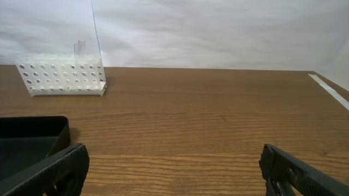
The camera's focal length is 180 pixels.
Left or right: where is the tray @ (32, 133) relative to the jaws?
Confirmed: left.
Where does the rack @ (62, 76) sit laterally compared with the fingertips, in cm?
Roughly 27.8 cm to the left.
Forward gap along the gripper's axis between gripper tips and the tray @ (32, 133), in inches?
Something like 7.1 in.
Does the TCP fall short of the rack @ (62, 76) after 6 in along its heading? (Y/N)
Y
